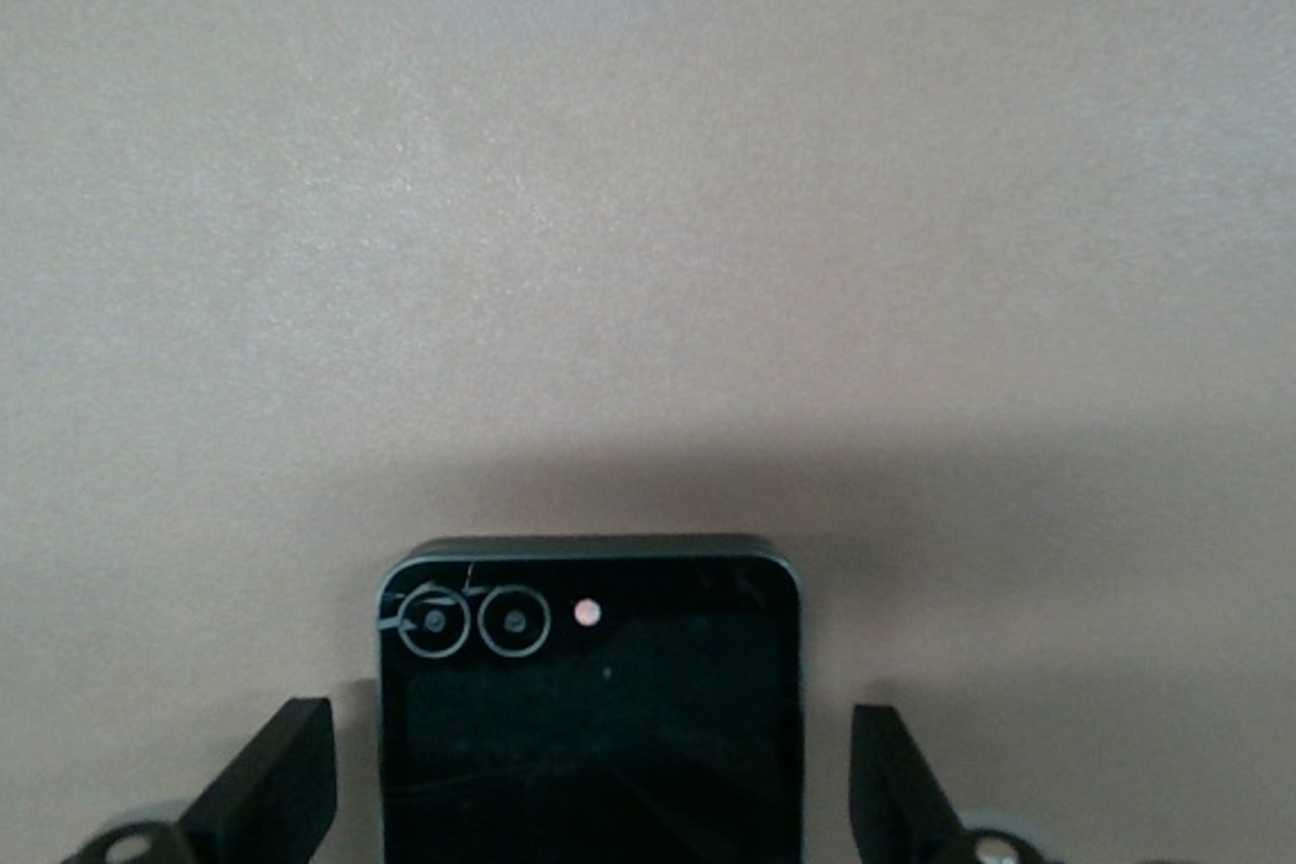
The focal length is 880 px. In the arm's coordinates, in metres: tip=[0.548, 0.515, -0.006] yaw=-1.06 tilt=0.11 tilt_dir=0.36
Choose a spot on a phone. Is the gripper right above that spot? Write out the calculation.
Phone: at (594, 703)
Going straight down, the gripper lands at: (600, 726)
Gap right in the image ~ 0.000 m
Gap up in the image ~ 0.009 m
Image right, in the arm's axes = (cos(yaw), sin(yaw)) = (cos(-1.06), sin(-1.06)) = (0.489, -0.872)
Image up, in the arm's axes = (-sin(yaw), cos(yaw)) = (0.872, 0.489)
Move = gap right * image right + gap up * image up = 0.000 * (0.489, -0.872) + 0.009 * (0.872, 0.489) = (0.008, 0.004) m
Goal = tip + move = (0.548, 0.515) + (0.008, 0.004) = (0.556, 0.519) m
Length of the move = sqrt(0.008**2 + 0.004**2) = 0.009 m
Lined up (within 0.02 m)? 0.009 < 0.02, so yes
